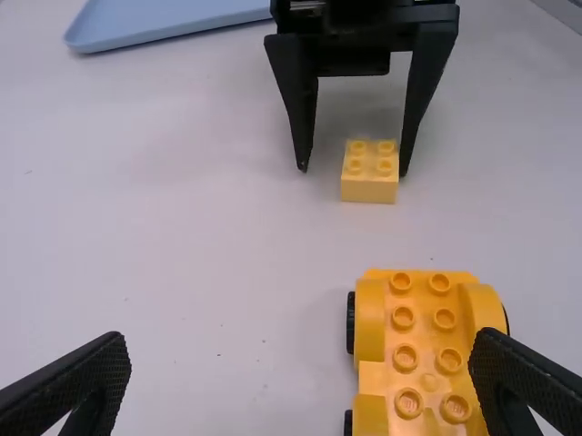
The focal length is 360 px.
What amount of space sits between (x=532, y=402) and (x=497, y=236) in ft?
0.449

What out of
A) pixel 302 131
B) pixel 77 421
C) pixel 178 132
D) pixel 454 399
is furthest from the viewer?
pixel 178 132

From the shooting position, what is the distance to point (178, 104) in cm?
30.8

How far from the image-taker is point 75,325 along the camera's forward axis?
0.613 feet

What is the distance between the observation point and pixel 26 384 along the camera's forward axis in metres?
0.065

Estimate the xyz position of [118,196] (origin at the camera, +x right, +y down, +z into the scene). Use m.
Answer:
(-0.125, -0.017, 0.245)

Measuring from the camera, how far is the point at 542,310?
16.4 centimetres

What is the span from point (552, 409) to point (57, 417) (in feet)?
0.309

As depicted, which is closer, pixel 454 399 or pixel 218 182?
pixel 454 399

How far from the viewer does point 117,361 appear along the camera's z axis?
9.0cm

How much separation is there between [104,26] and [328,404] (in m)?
0.487

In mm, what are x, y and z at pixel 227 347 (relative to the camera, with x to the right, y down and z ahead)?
(-34, 61, 170)

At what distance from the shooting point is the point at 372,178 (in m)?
0.203

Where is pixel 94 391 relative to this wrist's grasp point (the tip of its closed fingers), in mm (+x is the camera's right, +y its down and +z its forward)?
(-47, 4, -16)

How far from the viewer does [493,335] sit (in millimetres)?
86

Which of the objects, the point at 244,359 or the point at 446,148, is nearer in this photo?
the point at 244,359

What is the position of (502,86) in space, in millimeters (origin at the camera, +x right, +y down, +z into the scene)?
(157, -104, 272)

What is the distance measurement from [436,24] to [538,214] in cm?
11.7

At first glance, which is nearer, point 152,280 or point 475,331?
point 475,331

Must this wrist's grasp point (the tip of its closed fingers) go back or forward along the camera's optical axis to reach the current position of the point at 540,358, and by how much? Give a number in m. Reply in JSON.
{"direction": "back", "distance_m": 0.021}

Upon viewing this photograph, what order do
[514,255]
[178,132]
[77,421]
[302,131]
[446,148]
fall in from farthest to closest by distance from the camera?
[178,132], [446,148], [302,131], [514,255], [77,421]

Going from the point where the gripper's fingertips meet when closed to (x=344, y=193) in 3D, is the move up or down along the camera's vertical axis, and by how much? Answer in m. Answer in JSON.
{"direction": "up", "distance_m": 0.051}

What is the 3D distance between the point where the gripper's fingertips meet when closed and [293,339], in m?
0.078

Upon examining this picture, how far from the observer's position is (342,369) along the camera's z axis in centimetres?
15.8

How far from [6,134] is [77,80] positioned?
89mm

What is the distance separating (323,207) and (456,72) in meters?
0.179

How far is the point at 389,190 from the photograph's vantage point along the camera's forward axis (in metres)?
0.205
